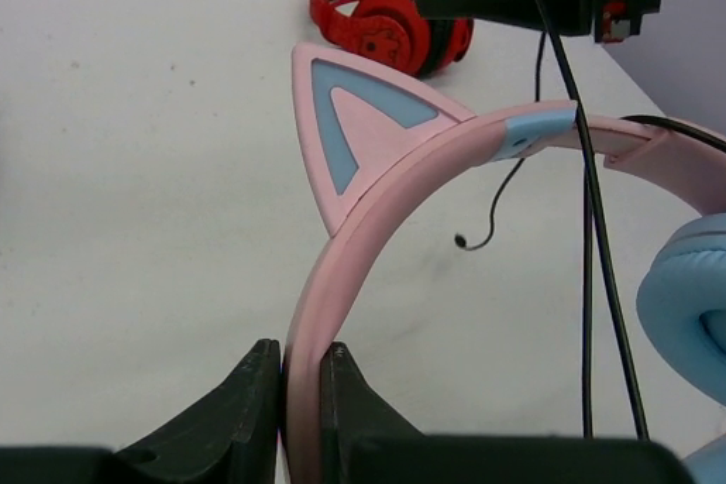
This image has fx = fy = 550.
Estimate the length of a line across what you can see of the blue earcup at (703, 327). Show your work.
True span: about 5.8 cm
Edges: (703, 218), (703, 390)
Apparent span = 390 - 218 = 172 px
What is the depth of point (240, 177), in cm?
48.1
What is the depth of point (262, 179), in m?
0.48
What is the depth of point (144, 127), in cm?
48.8
